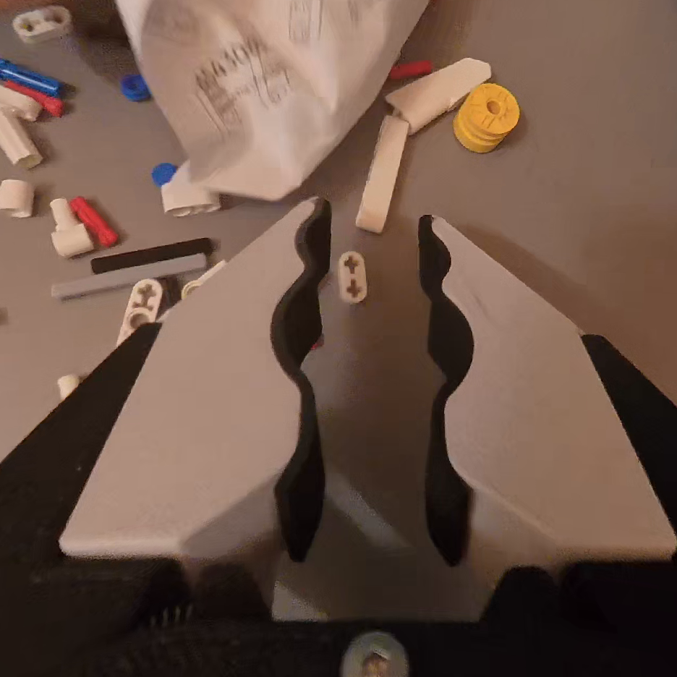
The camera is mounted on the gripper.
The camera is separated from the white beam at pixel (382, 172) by 17.3 centimetres.
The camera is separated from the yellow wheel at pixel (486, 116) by 17.3 centimetres.
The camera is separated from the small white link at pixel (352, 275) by 17.1 centimetres.
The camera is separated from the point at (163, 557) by 6.8 centimetres.
